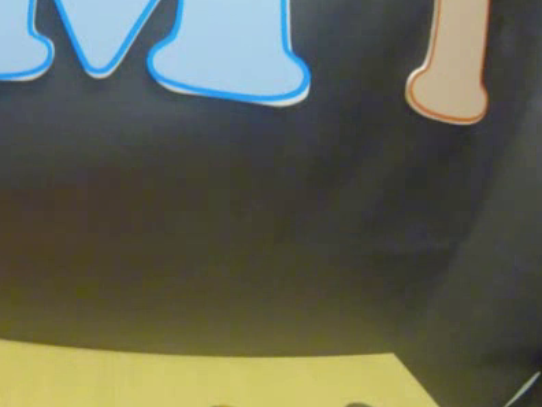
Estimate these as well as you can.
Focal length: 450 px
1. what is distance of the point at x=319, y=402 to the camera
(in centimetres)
49.3 cm
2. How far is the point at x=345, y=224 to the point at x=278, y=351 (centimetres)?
21.3 cm
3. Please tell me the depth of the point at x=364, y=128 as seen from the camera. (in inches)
17.9 in
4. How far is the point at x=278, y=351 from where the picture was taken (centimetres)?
55.6 cm
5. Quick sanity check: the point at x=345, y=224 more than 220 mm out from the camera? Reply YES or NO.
YES
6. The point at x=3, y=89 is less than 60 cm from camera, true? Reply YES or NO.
YES
